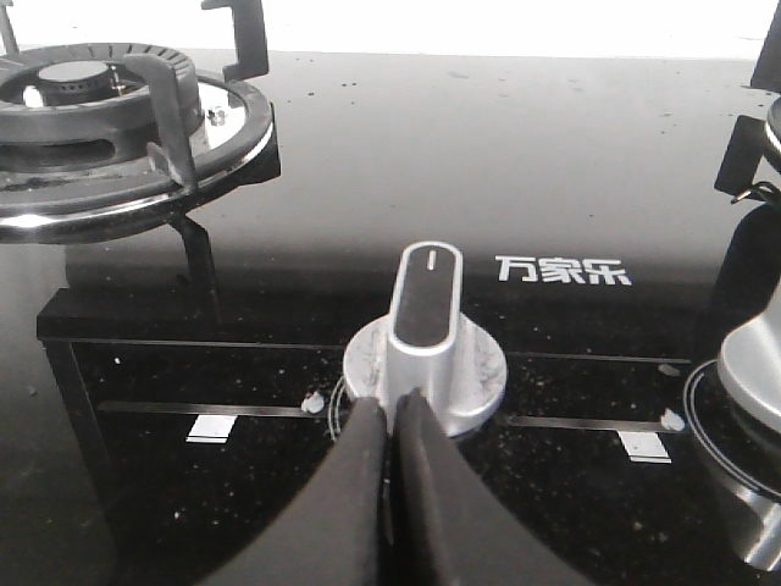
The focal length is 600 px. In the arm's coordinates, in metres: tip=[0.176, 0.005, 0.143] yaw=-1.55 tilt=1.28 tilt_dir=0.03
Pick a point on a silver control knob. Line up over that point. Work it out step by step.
Silver control knob: pixel (424, 347)
Where the gripper would land: (390, 531)
Offset right in the picture ≈ 0.007 m
Offset up in the picture ≈ 0.018 m
Picture right, in the arm's axes = (cos(yaw), sin(yaw)) = (cos(-1.55), sin(-1.55)) = (0.021, -1.000)
Picture up, in the arm's axes = (-sin(yaw), cos(yaw)) = (1.000, 0.021)
Move = offset right · picture right + offset up · picture up = 0.007 · (0.021, -1.000) + 0.018 · (1.000, 0.021) = (0.018, -0.007) m
Target = tip + move = (0.176, 0.005) + (0.018, -0.007) = (0.194, -0.002) m
Length of the move = √(0.018² + (-0.007)²) = 0.019 m
Lined up to begin with (within 0.02 m)? 0.019 < 0.02, so yes
